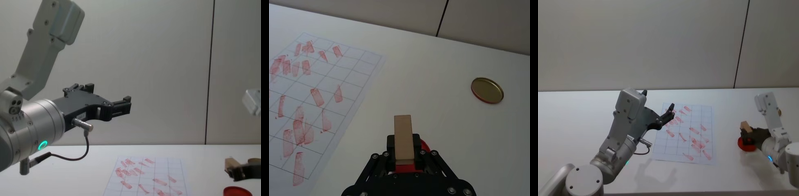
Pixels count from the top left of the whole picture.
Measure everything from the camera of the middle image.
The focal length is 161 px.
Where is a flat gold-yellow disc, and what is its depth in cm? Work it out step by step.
Location: (487, 90)
Opposite edges: (471, 83), (502, 98)
Apparent size = √((502 - 471)² + (98 - 83)²) = 34 px
Actual size ≈ 6.6 cm
Depth = focal length × actual size / apparent size = 161 × 6.6 / 34 = 31.3 cm
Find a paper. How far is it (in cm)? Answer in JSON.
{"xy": [318, 94], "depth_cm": 28.0}
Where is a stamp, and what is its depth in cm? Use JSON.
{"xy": [403, 136], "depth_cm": 15.8}
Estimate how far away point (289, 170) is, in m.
0.21
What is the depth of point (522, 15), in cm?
34.7
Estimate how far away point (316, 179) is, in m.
0.21
